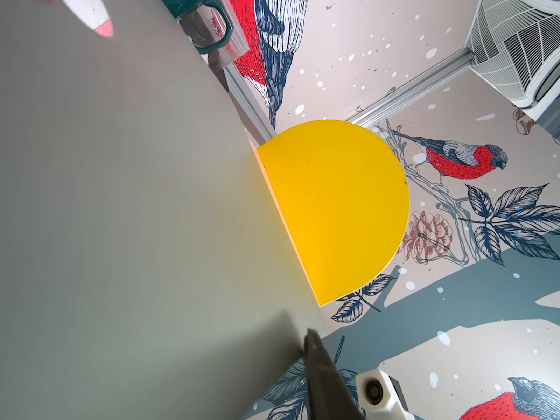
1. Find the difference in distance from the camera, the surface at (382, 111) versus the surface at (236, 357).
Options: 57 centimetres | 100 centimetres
57 centimetres
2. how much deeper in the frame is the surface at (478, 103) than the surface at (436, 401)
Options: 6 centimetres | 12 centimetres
12 centimetres
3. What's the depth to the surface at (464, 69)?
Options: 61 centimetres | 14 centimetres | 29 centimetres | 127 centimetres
61 centimetres
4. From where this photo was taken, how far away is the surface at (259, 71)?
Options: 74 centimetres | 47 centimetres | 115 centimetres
47 centimetres
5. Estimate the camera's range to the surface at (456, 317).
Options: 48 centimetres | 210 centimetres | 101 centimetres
48 centimetres
